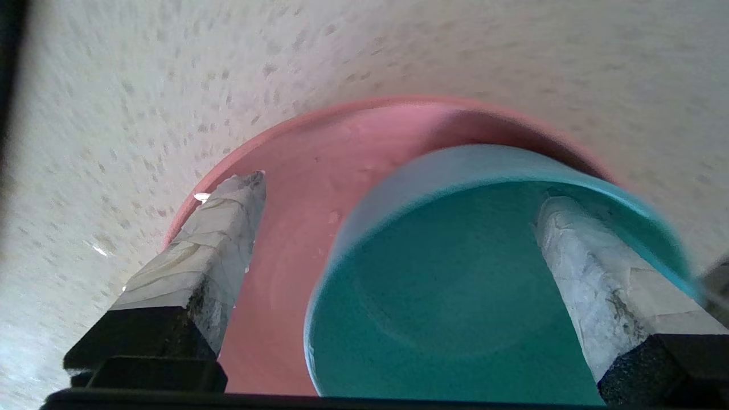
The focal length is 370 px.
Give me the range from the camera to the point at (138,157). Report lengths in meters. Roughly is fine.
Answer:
0.14 m from the camera.
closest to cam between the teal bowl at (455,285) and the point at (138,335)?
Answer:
The point at (138,335) sits closer.
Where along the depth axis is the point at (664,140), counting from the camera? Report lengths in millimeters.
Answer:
Close to 135 mm.
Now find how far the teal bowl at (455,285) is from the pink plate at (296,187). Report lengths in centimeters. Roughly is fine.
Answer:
7 cm or so.
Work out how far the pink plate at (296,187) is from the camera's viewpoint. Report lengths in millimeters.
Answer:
Its depth is about 147 mm.
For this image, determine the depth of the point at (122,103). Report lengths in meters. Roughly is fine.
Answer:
It's about 0.13 m away.
